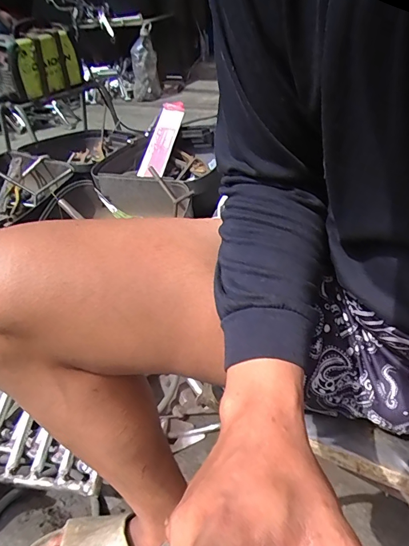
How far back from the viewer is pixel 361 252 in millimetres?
347

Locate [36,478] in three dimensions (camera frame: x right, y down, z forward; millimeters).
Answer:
(-286, 350, 672)

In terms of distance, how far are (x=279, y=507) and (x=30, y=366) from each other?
23.8 centimetres

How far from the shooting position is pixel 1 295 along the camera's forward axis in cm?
29.2

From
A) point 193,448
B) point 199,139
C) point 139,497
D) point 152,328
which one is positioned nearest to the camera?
point 152,328

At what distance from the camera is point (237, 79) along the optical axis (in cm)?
29.5

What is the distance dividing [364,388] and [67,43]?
1.613 metres

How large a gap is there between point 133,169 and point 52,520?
977 mm

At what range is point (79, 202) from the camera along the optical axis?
1047mm

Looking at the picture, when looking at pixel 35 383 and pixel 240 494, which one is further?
pixel 35 383

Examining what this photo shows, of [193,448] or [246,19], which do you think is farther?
[193,448]

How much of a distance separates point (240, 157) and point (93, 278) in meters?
0.164

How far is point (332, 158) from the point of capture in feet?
0.902

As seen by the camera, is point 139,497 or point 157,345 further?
point 139,497

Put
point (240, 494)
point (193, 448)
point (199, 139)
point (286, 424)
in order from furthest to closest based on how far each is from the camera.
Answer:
point (199, 139), point (193, 448), point (286, 424), point (240, 494)

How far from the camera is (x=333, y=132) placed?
257mm

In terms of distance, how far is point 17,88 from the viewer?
144.0 cm

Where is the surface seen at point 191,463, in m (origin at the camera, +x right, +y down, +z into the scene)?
(-0.026, 0.368, 0.765)

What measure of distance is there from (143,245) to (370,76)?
212 mm

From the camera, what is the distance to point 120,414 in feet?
1.306

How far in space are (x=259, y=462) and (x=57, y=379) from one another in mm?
213

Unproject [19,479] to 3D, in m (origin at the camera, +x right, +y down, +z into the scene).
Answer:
(-0.317, 0.352, 0.675)

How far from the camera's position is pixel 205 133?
1280 mm
